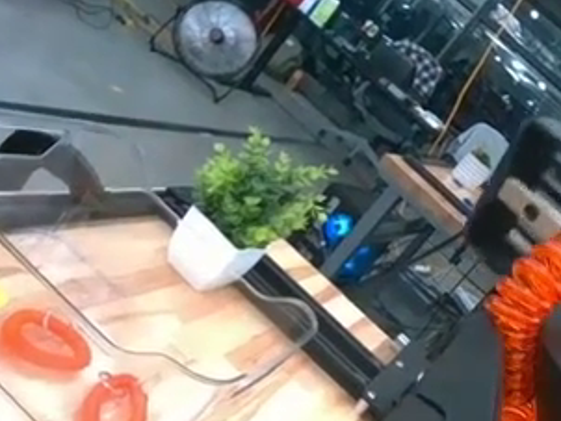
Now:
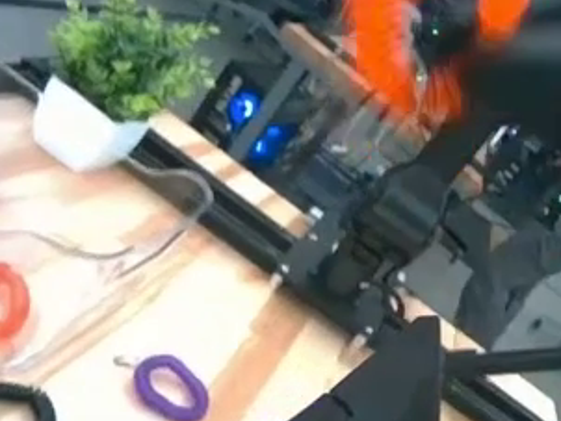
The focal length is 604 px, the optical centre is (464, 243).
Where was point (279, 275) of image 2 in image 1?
[365, 401]
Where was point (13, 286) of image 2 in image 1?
[136, 398]
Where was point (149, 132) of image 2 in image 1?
[264, 257]
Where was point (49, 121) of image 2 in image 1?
[182, 244]
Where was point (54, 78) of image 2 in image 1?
[193, 208]
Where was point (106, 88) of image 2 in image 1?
[235, 219]
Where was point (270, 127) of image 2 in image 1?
[361, 246]
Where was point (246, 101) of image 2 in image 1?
[341, 220]
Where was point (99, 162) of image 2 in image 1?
[217, 281]
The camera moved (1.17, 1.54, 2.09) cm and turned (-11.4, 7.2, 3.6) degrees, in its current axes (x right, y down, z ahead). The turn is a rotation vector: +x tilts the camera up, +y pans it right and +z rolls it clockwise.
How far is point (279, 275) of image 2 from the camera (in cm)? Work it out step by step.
Match in image 1: (365, 401)
Lens distortion: small
With the camera's turn undone = (365, 401) rotated by (11.4, -7.2, -3.6) degrees = (296, 288)
Parallax in x = 296 - 279 = 17 px
Pixels from centre = 296 - 464 = -168 px
Depth = (focal length * move right - pixels from centre * move ahead) / parallax = (604 * 1.17 - (-168) * 2.09) / 17 = (706.68 - (-351.12)) / 17 = 1057.8 / 17 = 62.2 cm
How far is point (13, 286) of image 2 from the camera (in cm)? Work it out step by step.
Match in image 1: (136, 398)
Lens distortion: too large to triangulate
Depth ~ 39.7 cm
